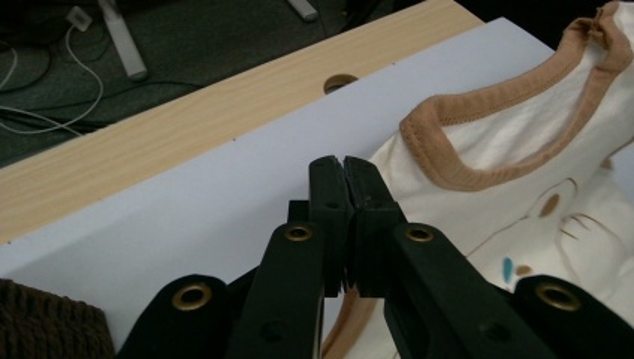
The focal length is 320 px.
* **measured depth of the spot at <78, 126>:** 42.2 inches
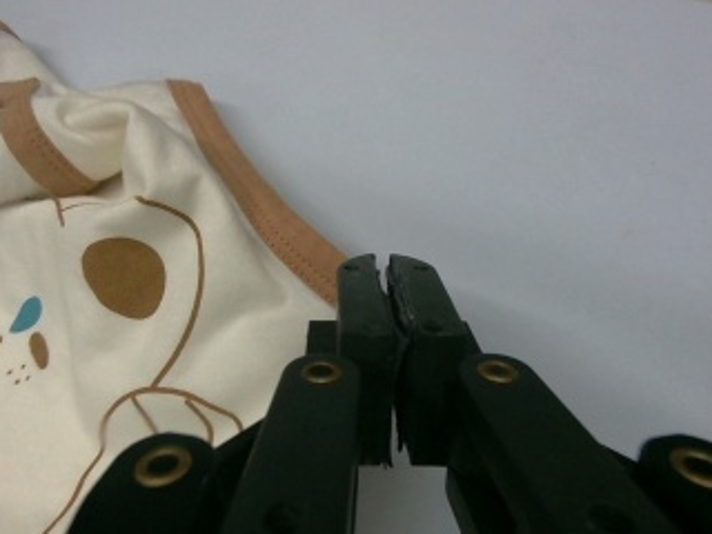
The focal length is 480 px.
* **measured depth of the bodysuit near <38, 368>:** 5.1 inches
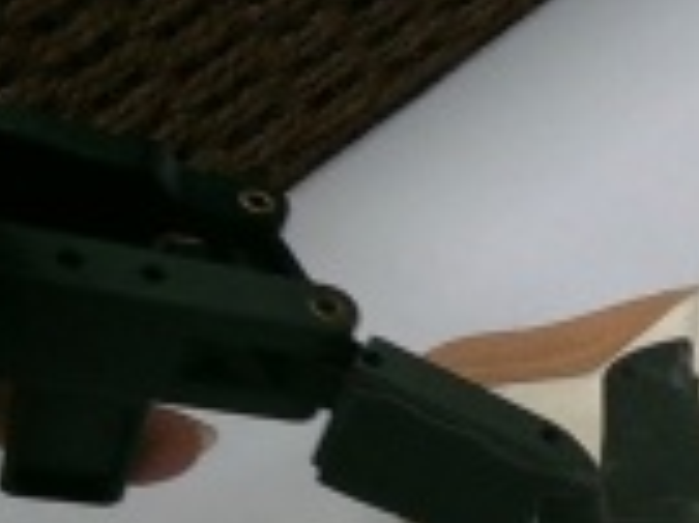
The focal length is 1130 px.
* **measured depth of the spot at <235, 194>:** 7.0 inches
